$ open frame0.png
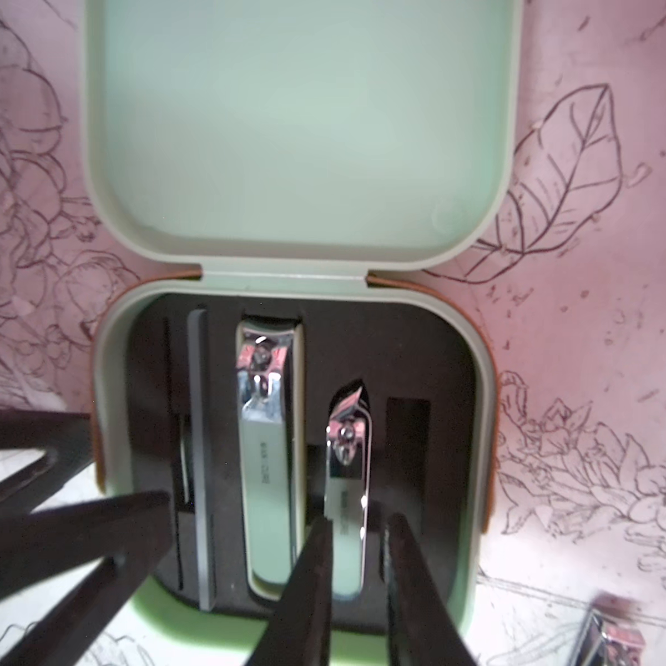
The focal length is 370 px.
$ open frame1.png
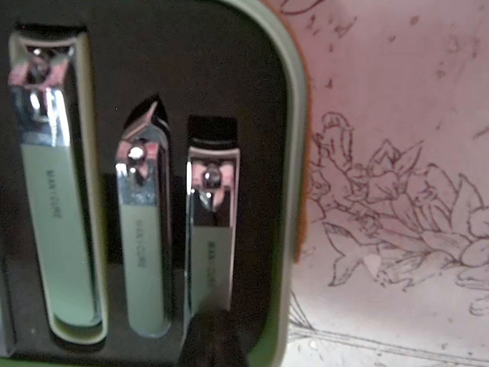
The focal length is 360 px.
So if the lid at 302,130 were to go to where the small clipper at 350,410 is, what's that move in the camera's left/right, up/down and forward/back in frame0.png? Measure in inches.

0.5 in right, then 2.8 in down, then 0.1 in forward

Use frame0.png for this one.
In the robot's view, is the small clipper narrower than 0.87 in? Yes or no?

yes

